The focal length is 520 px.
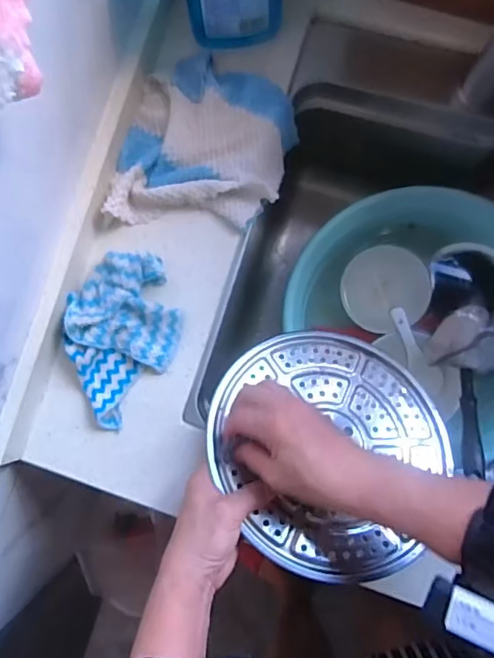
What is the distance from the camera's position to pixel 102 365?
508 mm

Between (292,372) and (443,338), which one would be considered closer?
(292,372)

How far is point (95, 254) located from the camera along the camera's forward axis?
52.2 cm

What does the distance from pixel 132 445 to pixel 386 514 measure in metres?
0.248

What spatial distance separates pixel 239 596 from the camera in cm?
124.5

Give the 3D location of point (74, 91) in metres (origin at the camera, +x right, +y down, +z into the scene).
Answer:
(-0.152, -0.210, 0.441)

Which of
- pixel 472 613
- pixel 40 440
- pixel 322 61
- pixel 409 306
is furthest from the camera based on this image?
pixel 409 306

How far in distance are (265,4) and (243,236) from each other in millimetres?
214

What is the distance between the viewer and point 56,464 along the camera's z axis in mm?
499

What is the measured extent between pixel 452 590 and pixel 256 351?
0.266 meters

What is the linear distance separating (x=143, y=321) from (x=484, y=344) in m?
0.425

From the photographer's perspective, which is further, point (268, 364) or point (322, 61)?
point (322, 61)

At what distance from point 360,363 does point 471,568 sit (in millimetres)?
238

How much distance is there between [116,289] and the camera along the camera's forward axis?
488 millimetres

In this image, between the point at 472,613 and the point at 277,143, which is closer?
the point at 472,613

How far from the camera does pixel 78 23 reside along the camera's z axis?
1.366ft

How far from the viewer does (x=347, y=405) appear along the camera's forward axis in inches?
20.54

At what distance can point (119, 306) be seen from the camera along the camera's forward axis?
0.491 metres

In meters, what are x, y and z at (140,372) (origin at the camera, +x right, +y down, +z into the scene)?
(-0.107, 0.044, 0.509)

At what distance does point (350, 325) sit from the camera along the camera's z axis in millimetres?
675

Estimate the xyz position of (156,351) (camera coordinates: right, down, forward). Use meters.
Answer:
(-0.090, 0.023, 0.502)

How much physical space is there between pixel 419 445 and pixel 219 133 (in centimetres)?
36.9

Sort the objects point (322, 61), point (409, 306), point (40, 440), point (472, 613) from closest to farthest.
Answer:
point (472, 613) < point (40, 440) < point (322, 61) < point (409, 306)
